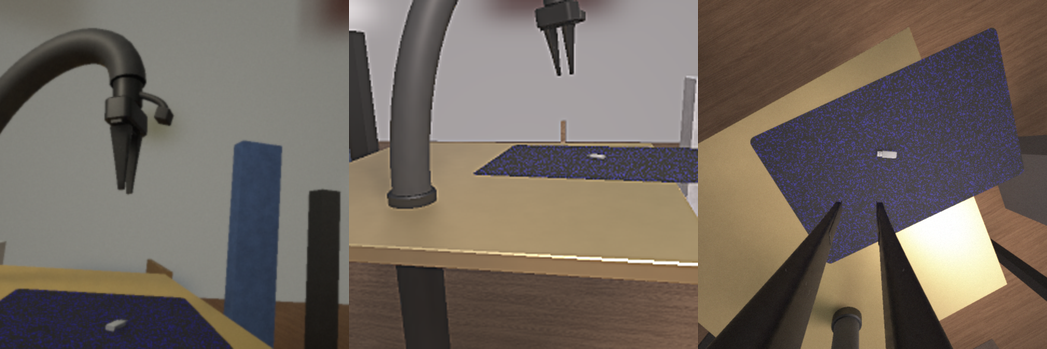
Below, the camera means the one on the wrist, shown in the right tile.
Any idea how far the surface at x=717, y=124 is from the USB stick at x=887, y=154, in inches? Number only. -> 51.6
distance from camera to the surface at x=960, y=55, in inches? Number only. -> 12.6
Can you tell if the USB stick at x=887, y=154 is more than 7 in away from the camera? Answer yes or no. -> Yes
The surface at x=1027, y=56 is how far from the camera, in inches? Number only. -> 43.1
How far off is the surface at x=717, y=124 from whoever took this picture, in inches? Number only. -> 38.4
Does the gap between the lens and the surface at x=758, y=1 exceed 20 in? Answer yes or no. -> Yes
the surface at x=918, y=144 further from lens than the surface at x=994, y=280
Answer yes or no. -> No
